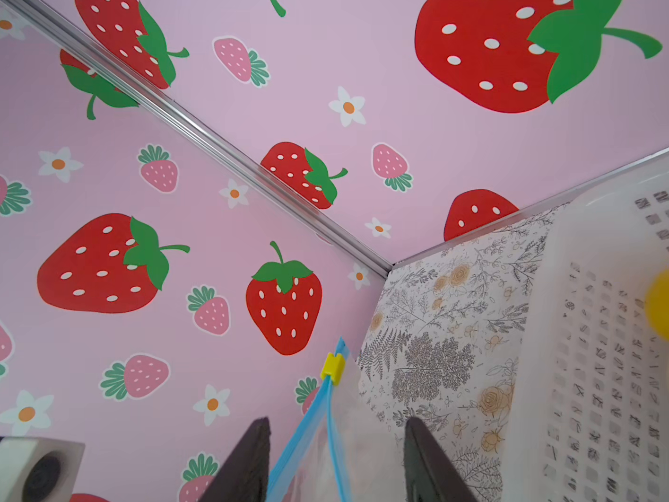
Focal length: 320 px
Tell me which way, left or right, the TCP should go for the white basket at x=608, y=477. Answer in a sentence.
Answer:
Pretty sure it's right.
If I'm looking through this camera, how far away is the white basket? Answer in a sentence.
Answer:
I'd estimate 0.19 m.
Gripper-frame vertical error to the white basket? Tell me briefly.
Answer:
0.11 m down.
